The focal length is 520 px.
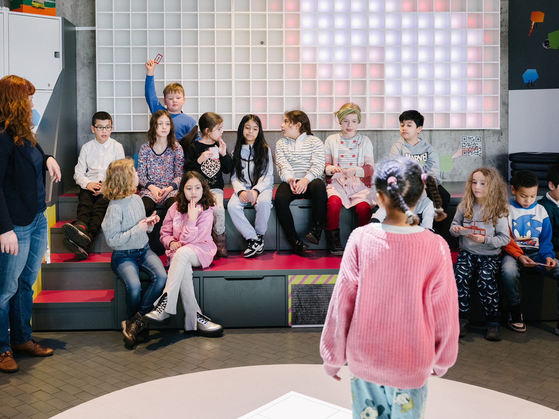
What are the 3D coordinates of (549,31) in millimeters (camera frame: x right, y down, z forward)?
(2605, -1723, 4988)

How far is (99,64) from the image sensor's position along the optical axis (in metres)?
4.86

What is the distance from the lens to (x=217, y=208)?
3.72m

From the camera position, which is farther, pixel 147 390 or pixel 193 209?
pixel 193 209

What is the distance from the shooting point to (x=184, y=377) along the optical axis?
2.37 metres

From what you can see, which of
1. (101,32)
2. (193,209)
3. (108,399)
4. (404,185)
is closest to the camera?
(404,185)

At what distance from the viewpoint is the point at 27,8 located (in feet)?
14.1

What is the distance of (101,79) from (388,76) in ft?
9.03

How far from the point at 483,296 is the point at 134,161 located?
114 inches

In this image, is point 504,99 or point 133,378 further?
point 504,99

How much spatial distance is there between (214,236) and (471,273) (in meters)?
1.77

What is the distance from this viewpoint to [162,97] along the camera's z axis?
4.92m

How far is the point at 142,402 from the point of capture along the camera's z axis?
6.98ft

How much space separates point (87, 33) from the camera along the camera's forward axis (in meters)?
4.93

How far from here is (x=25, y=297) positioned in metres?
2.91

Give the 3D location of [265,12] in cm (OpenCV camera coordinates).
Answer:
(-13, -188, 492)

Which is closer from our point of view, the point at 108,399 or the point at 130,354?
the point at 108,399

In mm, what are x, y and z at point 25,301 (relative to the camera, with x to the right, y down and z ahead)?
(-1433, 521, 2912)

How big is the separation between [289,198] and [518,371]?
1.91 metres

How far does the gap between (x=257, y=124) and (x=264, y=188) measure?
507 millimetres

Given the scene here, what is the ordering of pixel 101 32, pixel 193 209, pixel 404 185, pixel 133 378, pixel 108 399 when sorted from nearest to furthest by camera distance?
pixel 404 185, pixel 108 399, pixel 133 378, pixel 193 209, pixel 101 32

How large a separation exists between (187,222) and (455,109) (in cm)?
308

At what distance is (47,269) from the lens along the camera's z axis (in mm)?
3568
